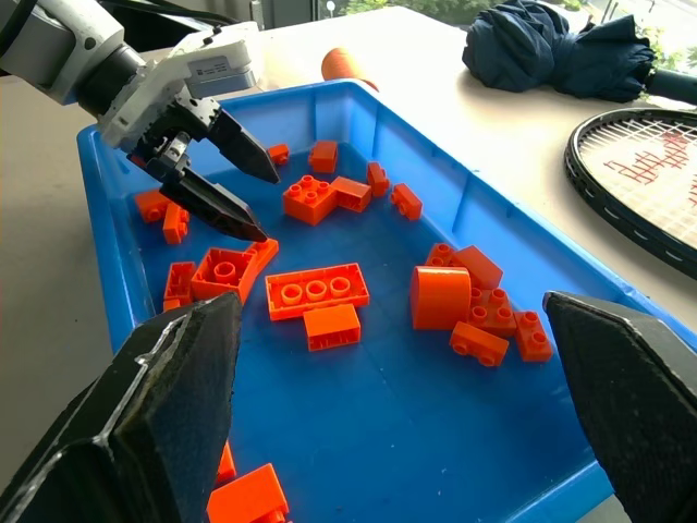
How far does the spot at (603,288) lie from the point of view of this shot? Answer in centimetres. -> roughly 21.7 centimetres
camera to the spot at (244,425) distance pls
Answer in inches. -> roughly 8.4 inches
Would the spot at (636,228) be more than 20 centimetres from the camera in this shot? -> yes
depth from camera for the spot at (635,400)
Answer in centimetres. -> roughly 6.8 centimetres
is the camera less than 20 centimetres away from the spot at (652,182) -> no
